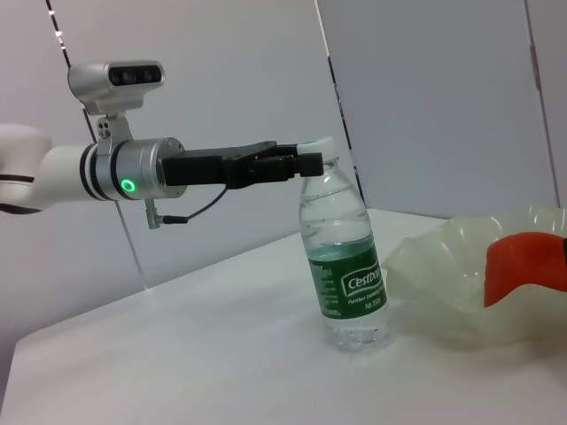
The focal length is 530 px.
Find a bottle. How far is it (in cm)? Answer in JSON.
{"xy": [337, 236], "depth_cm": 44.0}
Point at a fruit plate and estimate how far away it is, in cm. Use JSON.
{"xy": [436, 269], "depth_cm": 52.7}
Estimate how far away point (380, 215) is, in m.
0.86
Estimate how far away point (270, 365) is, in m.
0.47
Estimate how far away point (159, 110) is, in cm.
83.5
